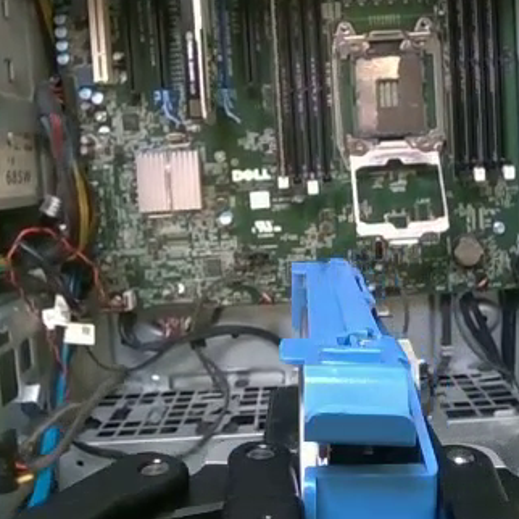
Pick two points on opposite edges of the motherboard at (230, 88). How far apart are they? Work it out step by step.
True size ≈ 31.4 cm
Endpoints: (73, 98), (515, 72)
Size in the image = √((515 − 73)² + (98 − 72)²) = 443 px
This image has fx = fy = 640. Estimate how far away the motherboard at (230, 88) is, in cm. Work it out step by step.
Distance = focal length × true size ÷ size in the image = 640 × 31.4 ÷ 443 = 45.4 cm
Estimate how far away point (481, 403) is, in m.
0.42
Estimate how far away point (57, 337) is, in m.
0.41
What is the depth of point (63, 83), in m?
0.45
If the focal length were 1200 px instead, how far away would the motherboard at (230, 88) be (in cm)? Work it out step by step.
Distance = focal length × true size ÷ size in the image = 1200 × 31.4 ÷ 443 = 85.1 cm
